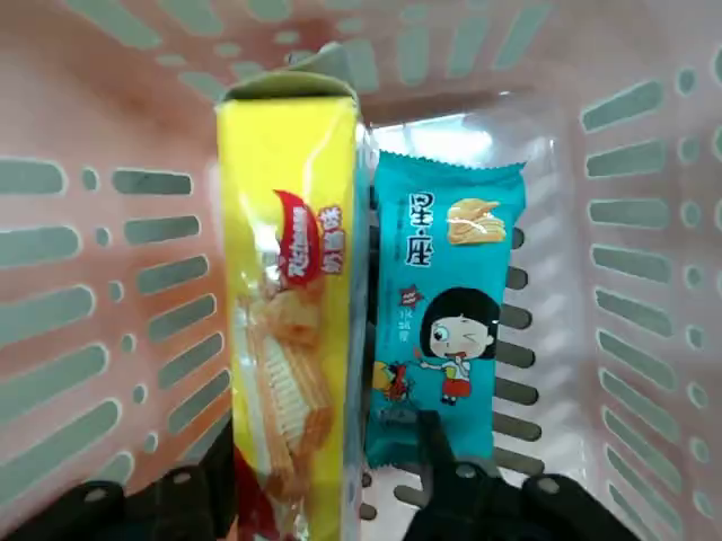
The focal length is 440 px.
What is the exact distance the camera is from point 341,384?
10.8 centimetres

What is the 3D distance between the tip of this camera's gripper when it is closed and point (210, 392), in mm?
58

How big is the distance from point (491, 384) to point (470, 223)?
60 mm

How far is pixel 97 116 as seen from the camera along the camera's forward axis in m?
0.13

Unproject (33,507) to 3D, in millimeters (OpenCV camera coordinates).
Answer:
(-76, 54, 100)

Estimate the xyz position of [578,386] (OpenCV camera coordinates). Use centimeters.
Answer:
(9.6, 5.1, 19.3)

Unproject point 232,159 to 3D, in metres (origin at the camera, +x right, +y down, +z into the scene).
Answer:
(-0.029, -0.026, 0.099)

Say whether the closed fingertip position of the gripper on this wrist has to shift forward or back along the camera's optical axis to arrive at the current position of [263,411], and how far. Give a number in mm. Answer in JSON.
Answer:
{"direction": "back", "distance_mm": 49}

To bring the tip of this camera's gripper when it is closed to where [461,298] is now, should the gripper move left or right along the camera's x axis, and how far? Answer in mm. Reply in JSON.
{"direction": "right", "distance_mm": 45}

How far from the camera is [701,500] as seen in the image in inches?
4.98

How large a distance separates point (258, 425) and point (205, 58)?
0.328 feet

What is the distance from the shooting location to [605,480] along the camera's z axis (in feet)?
0.61

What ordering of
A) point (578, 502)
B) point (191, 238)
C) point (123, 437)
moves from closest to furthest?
point (578, 502) → point (123, 437) → point (191, 238)

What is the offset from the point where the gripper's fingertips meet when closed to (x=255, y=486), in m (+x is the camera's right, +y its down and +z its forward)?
(-0.019, 0.000, -0.045)

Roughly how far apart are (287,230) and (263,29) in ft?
0.18

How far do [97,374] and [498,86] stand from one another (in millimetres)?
170

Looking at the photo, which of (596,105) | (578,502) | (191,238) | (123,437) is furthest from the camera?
(191,238)

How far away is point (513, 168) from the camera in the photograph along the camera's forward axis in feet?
0.53

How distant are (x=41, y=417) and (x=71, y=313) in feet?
0.09

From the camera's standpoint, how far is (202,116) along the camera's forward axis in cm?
16.5

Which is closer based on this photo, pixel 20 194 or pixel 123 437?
pixel 20 194

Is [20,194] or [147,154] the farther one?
[147,154]

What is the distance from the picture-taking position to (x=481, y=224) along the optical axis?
15.7cm

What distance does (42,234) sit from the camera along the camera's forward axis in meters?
0.11

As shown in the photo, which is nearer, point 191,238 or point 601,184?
point 601,184

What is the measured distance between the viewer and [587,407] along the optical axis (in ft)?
0.63

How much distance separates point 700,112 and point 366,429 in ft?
0.47
